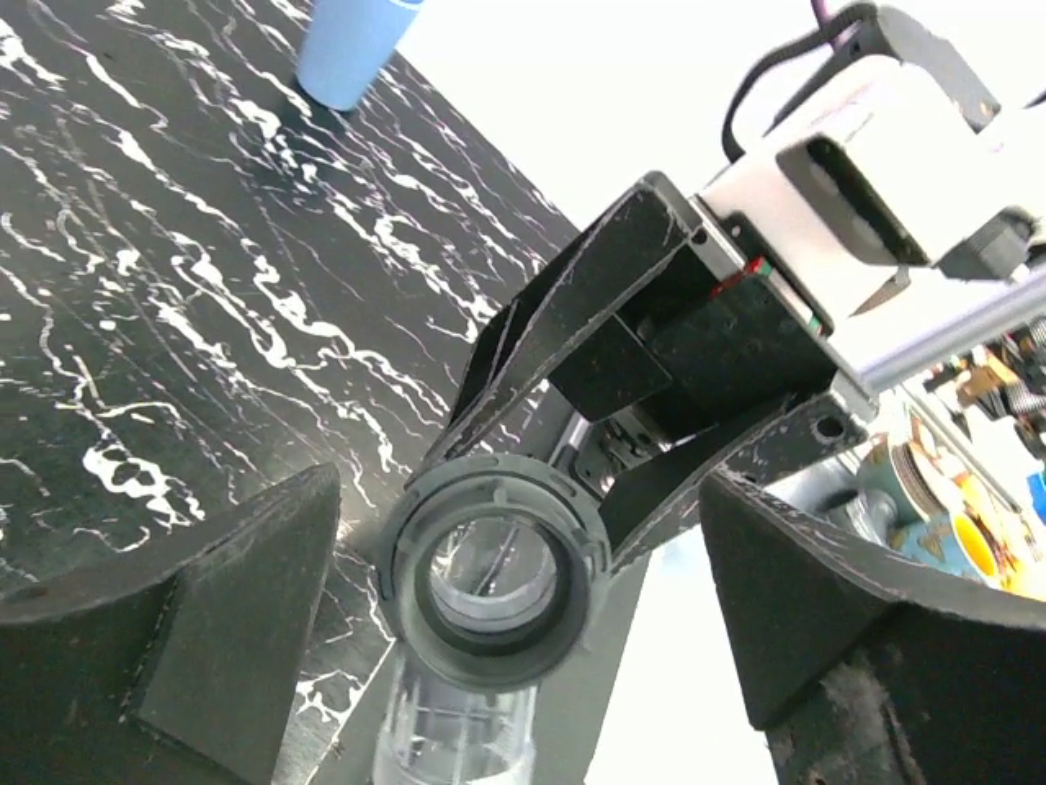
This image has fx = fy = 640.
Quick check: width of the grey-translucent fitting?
2.5 in

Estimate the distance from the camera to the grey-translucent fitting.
6.9 in

